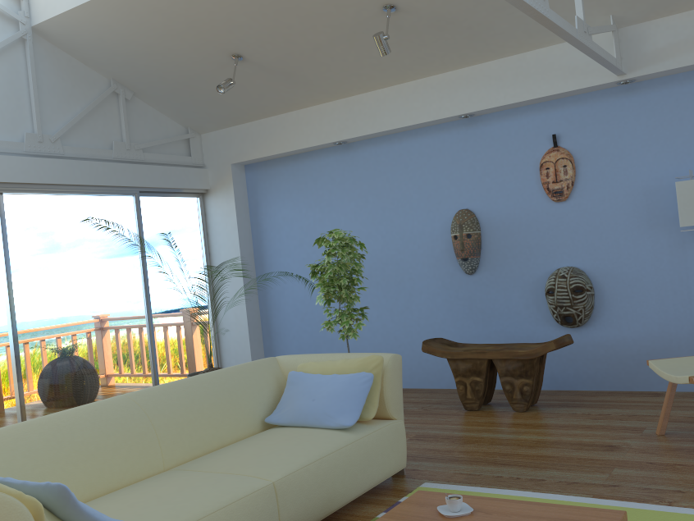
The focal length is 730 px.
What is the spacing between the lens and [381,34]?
195 inches

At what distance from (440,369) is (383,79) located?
2.45 metres

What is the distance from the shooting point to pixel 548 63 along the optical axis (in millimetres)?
5324

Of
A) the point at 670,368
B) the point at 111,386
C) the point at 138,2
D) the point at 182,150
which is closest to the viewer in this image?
the point at 670,368

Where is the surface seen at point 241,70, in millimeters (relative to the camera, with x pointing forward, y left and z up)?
(5990, 871, 1572)

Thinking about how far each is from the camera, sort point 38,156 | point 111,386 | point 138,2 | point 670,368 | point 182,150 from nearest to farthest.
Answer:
point 670,368
point 138,2
point 38,156
point 111,386
point 182,150

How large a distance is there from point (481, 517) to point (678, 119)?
3.60m

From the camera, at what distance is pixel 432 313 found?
242 inches

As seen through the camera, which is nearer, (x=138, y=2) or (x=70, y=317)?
(x=138, y=2)

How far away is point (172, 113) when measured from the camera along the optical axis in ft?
22.4

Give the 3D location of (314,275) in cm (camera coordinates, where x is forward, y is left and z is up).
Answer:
(557, 25, -11)

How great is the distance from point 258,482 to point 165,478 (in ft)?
1.39

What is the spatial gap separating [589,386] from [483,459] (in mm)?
1845

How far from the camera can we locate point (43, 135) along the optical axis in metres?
5.67

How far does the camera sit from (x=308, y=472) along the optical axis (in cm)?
305

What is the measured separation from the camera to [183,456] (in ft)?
10.8

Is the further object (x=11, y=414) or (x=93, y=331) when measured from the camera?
(x=93, y=331)

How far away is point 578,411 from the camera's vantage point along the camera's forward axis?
16.0 ft

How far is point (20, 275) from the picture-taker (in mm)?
5428

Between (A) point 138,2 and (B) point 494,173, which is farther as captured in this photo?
(B) point 494,173

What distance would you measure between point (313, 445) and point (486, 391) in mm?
2277

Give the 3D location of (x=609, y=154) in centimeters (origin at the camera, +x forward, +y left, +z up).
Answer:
(532, -190, 77)

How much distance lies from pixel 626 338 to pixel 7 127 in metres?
4.87
